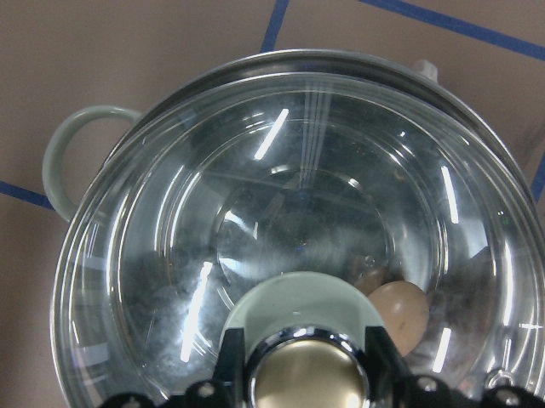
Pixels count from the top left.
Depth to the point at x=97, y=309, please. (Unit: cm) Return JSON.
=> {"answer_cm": 20.2}
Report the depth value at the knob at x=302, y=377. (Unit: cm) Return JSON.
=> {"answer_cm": 12.9}
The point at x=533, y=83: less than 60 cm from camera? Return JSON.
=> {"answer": true}
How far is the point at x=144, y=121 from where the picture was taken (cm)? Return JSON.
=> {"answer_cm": 18.5}
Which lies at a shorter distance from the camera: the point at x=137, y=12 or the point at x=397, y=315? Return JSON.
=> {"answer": "point at x=397, y=315"}
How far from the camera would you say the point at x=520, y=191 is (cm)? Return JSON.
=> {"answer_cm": 18.0}
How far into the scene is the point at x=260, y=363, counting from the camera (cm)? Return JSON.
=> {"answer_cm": 13.1}
